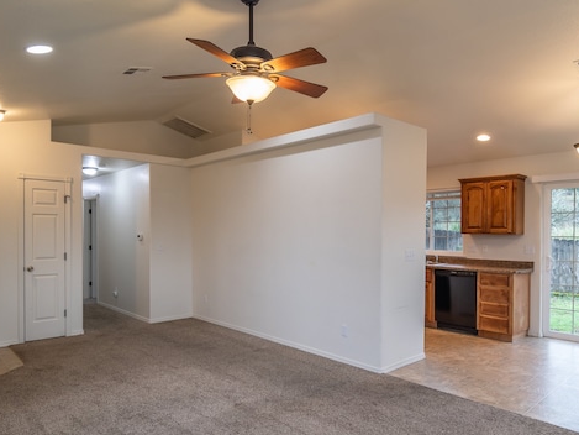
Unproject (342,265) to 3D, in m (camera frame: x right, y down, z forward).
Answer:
(0.57, 0.51, 4.60)

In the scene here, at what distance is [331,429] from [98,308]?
5920 mm

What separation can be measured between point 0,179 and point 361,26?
14.7 ft

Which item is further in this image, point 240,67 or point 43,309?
point 43,309

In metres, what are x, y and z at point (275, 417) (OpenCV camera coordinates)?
(-0.10, 1.49, 3.19)

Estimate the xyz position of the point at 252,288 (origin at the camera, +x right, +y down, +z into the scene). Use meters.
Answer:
(-0.49, 0.95, 5.75)

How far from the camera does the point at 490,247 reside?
6253 millimetres

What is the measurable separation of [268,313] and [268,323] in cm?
13

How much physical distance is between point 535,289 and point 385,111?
3188 mm

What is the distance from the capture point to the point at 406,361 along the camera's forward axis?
447 cm

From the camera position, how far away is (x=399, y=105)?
503 centimetres

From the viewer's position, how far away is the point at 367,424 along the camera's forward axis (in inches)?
120

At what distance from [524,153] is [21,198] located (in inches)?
256

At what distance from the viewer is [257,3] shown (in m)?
3.01

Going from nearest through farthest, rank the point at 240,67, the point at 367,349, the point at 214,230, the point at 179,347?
the point at 240,67 < the point at 367,349 < the point at 179,347 < the point at 214,230

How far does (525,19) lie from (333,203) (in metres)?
2.34

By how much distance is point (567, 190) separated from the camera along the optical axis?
568 cm

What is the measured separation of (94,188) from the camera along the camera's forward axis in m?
8.18

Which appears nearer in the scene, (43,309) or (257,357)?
(257,357)

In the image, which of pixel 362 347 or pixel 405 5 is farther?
pixel 362 347

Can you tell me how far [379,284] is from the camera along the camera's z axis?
4.24m

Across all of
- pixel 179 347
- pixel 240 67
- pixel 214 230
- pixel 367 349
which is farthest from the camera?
pixel 214 230

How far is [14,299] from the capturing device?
534 centimetres
